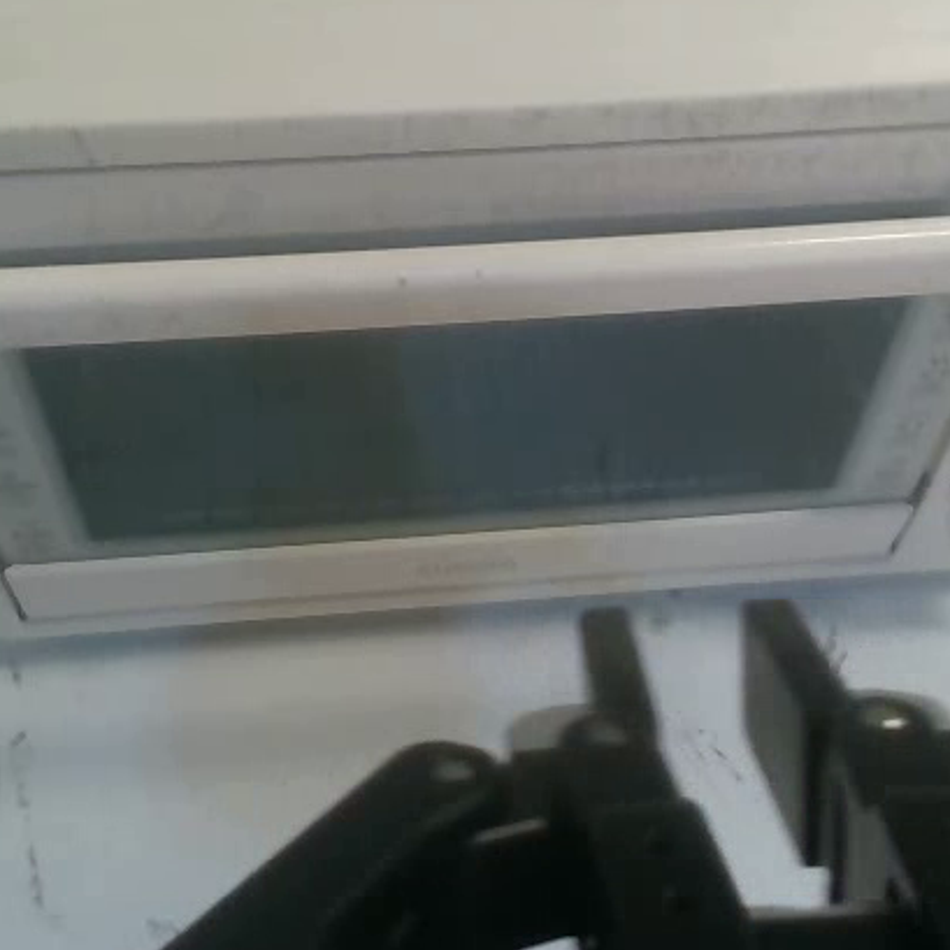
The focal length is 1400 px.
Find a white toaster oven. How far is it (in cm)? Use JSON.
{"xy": [772, 119], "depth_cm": 43.5}
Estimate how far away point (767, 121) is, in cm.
43.4
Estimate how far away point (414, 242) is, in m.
0.46
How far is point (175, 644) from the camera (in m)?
0.67
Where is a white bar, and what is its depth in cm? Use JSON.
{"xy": [416, 565], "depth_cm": 63.9}
